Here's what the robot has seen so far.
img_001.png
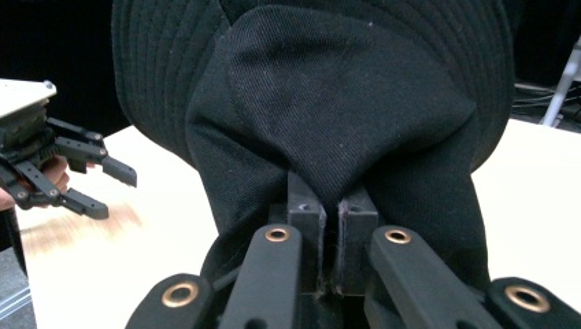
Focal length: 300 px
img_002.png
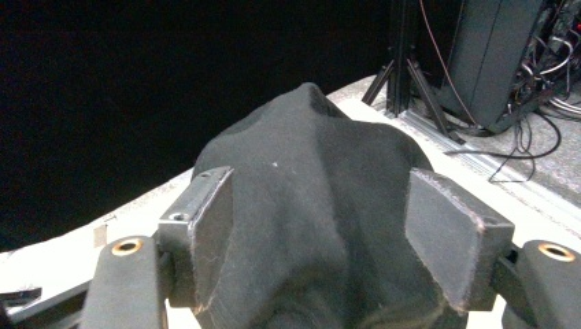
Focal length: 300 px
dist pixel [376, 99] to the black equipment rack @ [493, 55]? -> about 52.4 cm
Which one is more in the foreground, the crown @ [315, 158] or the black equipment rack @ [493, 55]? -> the crown
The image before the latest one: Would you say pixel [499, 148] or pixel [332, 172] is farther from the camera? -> pixel [499, 148]
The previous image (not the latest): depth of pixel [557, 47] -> about 180.6 cm
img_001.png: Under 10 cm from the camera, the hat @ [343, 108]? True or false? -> true
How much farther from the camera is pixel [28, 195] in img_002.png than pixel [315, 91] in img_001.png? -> 87.7 cm
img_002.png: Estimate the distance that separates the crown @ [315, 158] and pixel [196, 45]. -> about 99.7 cm
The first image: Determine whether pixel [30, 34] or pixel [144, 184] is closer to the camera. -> pixel [144, 184]
